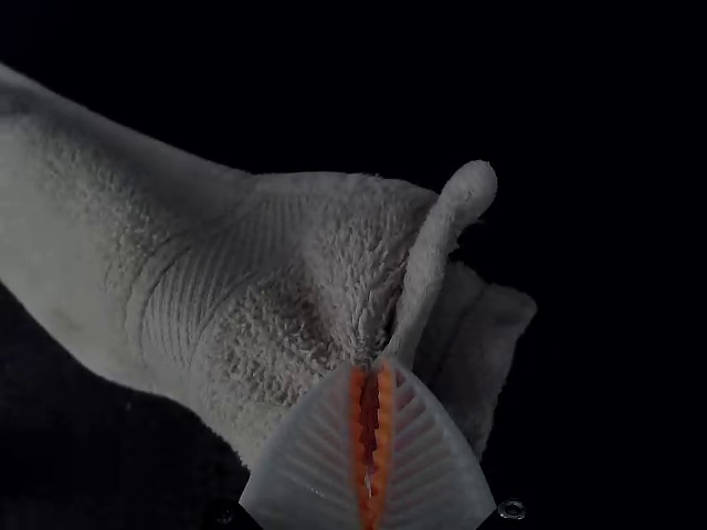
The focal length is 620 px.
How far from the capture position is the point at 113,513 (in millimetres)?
249

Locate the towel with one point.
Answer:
(298,243)

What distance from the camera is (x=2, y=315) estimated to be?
0.298 m

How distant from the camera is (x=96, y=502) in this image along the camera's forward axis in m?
0.254
